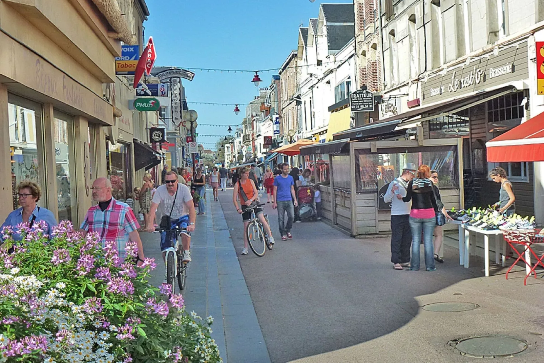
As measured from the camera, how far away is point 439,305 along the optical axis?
7227 millimetres

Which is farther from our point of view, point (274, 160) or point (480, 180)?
point (274, 160)

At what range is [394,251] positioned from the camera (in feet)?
32.2

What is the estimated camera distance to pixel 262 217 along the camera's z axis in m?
12.0

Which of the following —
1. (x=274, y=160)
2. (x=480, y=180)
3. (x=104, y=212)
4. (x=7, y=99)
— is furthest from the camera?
(x=274, y=160)

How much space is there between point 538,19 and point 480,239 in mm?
6091

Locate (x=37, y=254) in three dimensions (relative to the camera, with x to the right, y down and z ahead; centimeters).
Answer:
(-133, 41, 338)

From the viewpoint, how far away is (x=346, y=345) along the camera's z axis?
5836 mm

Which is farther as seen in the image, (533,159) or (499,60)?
(499,60)

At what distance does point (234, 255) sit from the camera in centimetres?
1210

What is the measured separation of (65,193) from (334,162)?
794cm

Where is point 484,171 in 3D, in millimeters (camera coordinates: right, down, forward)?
(6130, -298, 17156)

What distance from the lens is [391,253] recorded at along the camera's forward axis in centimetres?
1116

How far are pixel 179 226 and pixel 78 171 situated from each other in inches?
136

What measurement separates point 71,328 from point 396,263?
758cm

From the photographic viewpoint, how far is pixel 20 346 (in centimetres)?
260

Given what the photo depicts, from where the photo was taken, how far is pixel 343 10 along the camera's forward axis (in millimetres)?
40031

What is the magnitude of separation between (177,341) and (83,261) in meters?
0.69

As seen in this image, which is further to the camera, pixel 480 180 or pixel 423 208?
pixel 480 180

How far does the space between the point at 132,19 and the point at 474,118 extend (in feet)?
33.8

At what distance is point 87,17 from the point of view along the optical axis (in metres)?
9.70

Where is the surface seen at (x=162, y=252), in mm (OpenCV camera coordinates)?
(-1555, 1015, 8453)

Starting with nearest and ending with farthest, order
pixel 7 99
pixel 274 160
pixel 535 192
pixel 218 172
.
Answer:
pixel 7 99 → pixel 535 192 → pixel 218 172 → pixel 274 160
